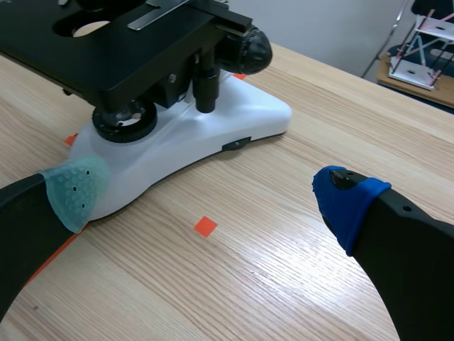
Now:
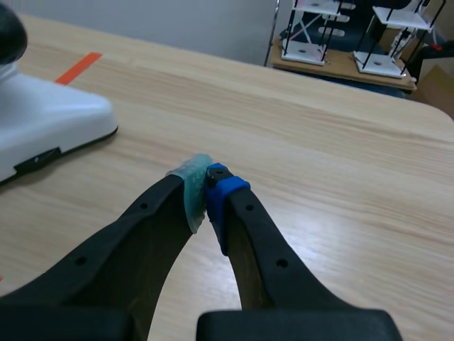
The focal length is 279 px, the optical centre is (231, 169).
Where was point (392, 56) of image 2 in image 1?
out of view
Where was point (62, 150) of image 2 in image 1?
[251, 139]
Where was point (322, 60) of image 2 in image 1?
[432, 85]
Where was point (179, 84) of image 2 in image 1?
[329, 98]
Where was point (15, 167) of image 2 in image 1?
[222, 146]
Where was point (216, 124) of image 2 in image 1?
[363, 141]
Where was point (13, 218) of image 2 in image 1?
[217, 183]
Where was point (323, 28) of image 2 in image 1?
[439, 51]
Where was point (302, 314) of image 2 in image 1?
on the gripper
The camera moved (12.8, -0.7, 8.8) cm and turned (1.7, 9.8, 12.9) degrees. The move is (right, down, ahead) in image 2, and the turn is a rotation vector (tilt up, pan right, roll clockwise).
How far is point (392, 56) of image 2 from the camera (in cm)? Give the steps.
In image 1: out of view, so can't triangulate
Depth by eye: about 102.6 cm
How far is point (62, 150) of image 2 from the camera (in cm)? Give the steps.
In image 1: (251, 139)
Lens distortion: small
With the camera's turn undone = (251, 139) rotated by (-1.7, -9.8, -12.9) degrees = (197, 149)
Disparity in x = 197 - 62 = 135 px
Pixels from centre = 197 - 231 = -34 px
Depth = (focal length * move right - pixels from centre * move ahead) / disparity = (279 * 12.8 - (-34) * 8.8) / 135 = (3571.2 - (-299.2)) / 135 = 3870.4 / 135 = 28.7 cm
